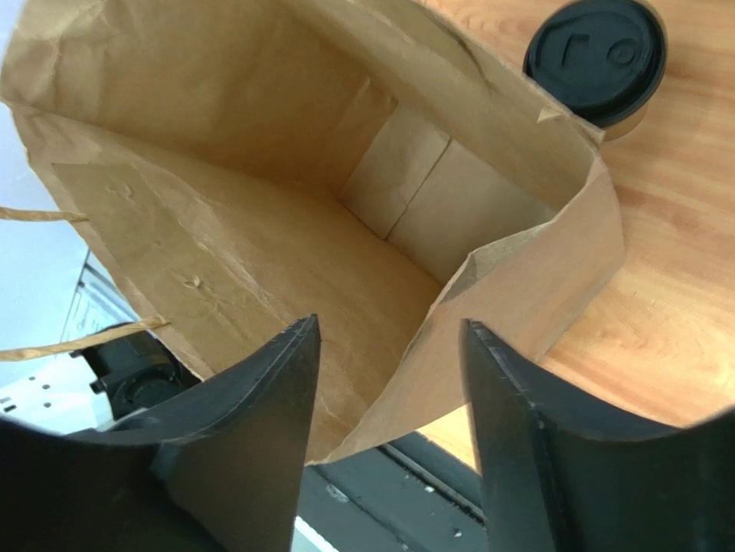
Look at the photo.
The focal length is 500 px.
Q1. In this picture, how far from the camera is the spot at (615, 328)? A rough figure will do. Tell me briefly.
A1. Along the camera's viewing axis, the spot at (615, 328) is 38 centimetres out.

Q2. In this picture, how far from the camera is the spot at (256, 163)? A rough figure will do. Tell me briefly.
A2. Along the camera's viewing axis, the spot at (256, 163) is 41 centimetres out.

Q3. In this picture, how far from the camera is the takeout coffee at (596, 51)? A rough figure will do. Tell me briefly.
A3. Along the camera's viewing axis, the takeout coffee at (596, 51) is 30 centimetres out.

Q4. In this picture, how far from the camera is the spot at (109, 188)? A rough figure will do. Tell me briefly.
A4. Along the camera's viewing axis, the spot at (109, 188) is 25 centimetres out.

